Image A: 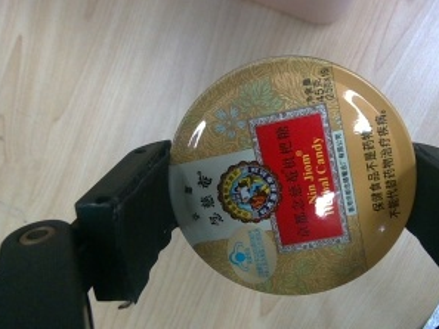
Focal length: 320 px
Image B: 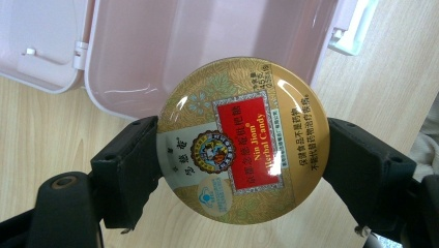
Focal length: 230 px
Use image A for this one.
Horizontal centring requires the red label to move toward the left.
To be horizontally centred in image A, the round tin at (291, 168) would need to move left.
